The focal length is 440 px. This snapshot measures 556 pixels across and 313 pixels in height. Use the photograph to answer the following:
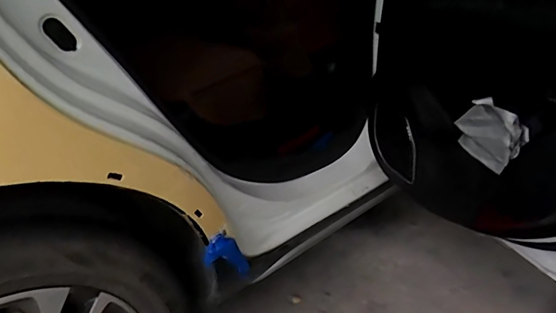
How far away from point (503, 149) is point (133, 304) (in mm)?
621

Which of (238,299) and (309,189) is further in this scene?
(238,299)

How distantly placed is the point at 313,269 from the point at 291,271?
64mm

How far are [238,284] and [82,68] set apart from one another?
46.6 cm

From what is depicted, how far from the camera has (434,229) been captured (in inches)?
54.14

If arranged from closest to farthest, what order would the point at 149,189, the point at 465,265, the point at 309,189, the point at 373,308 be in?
the point at 149,189 → the point at 309,189 → the point at 373,308 → the point at 465,265

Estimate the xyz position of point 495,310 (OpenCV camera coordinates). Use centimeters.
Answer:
(57.0, 40.5, 115.6)

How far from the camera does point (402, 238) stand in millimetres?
1387

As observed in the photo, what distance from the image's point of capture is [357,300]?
118.9 centimetres

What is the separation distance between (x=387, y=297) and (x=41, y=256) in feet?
3.02

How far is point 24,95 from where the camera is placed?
1.547ft

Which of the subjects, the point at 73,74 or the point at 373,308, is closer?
the point at 73,74

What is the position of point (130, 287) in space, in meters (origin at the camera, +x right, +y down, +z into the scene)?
(-0.231, 0.205, 0.691)

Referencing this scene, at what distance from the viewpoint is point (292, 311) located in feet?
3.93

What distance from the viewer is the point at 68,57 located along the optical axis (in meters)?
0.62

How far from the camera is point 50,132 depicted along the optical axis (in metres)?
0.50

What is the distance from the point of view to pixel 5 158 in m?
0.47

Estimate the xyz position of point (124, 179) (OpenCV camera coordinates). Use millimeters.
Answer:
(-197, 29, 566)

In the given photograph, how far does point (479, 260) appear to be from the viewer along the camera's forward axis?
1.27m

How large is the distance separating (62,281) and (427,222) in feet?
3.61

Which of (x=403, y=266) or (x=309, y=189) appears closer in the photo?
(x=309, y=189)

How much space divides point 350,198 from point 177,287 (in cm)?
47.2

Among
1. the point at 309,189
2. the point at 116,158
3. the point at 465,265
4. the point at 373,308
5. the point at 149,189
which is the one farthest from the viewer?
the point at 465,265
